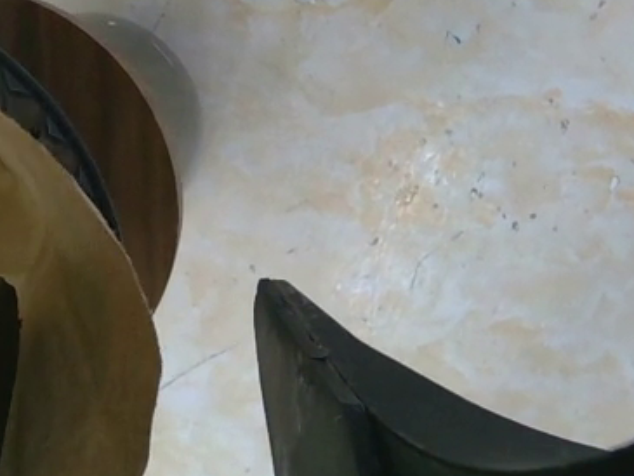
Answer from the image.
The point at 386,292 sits 32.4 centimeters from the camera.
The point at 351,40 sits 29.5 centimeters from the camera.
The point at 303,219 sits 31.3 centimeters from the camera.
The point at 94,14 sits 28.4 centimeters from the camera.
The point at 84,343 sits 12.0 centimeters from the camera.
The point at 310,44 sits 29.4 centimeters from the camera.
